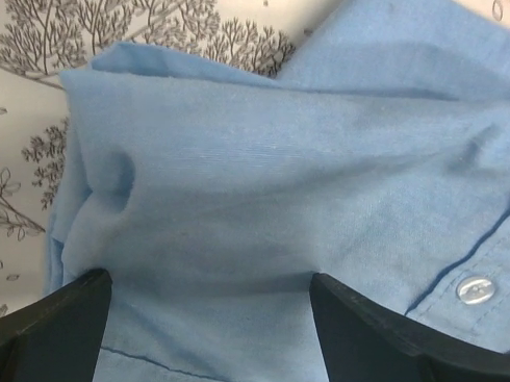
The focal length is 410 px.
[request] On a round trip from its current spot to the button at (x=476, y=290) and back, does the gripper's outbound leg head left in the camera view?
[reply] no
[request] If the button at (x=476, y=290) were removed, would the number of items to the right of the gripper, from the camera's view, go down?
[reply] yes
